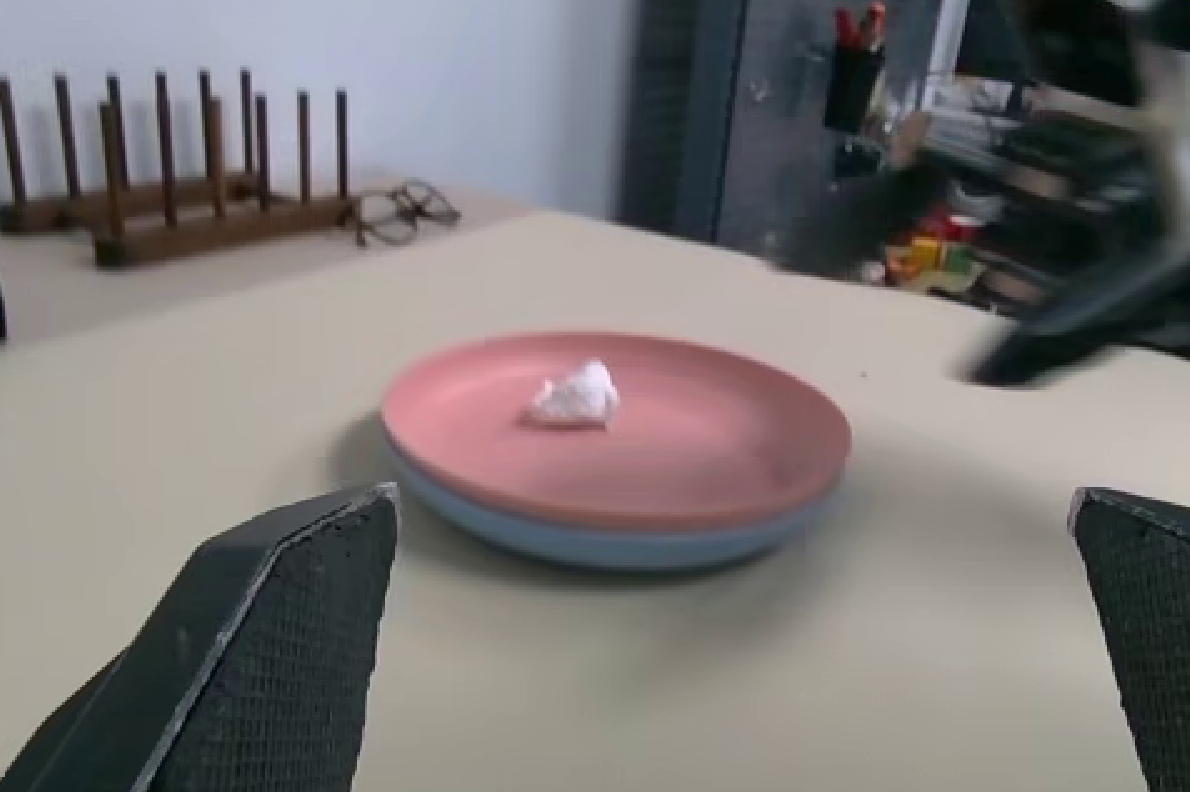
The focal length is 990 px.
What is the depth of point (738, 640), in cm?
33.0
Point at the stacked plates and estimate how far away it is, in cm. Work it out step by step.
Pixel: (611, 468)
Endpoints: (389, 442), (846, 461)
Size in the image = sqrt((846 - 389)^2 + (461 - 442)^2) = 457 px
Real size ≈ 17.8 cm
Depth = focal length * real size / size in the image = 990 * 17.8 / 457 = 38.6 cm
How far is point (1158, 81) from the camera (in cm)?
27.3
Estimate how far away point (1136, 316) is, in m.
0.29
